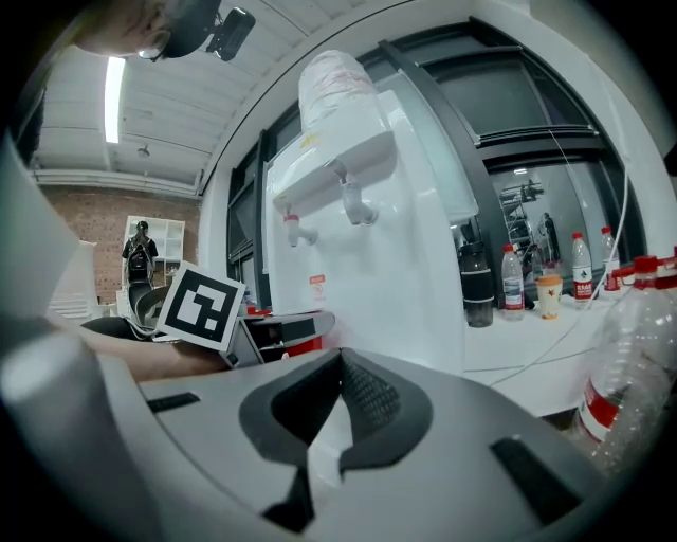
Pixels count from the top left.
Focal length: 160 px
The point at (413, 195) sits 15.6 centimetres from the camera.
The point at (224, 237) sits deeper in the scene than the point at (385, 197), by 178.3 centimetres.
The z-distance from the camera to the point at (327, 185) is 25.3 centimetres.
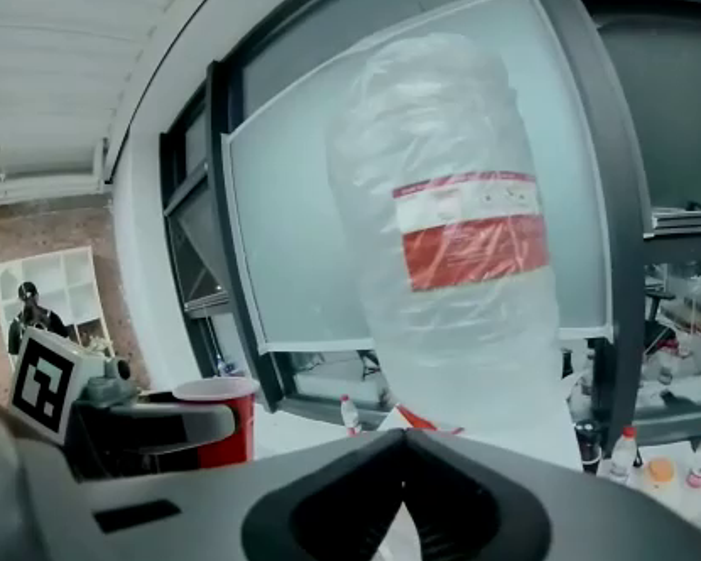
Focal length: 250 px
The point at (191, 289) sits 204.3 centimetres from the camera.
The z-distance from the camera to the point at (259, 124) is 126.0 centimetres.
